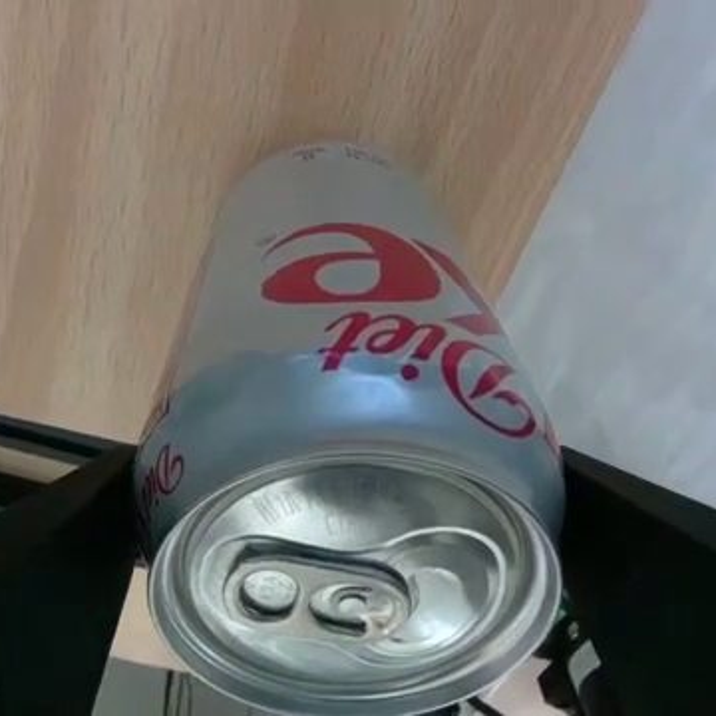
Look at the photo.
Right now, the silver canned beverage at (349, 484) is 0.031 metres from the gripper tips.
